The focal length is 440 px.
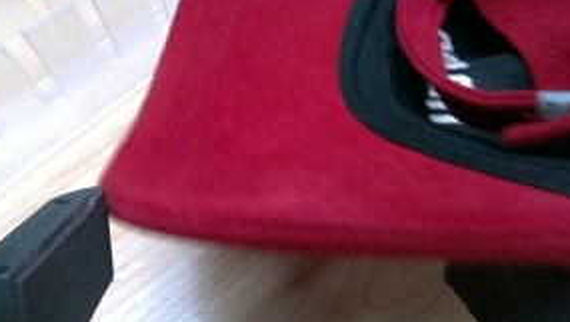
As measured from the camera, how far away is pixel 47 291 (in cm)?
6.6

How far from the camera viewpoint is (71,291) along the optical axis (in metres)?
0.07

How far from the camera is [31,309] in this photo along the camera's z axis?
0.202 ft

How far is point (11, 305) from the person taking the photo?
5.9 cm

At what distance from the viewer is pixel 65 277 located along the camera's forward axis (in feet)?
0.23

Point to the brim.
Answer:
(285,137)
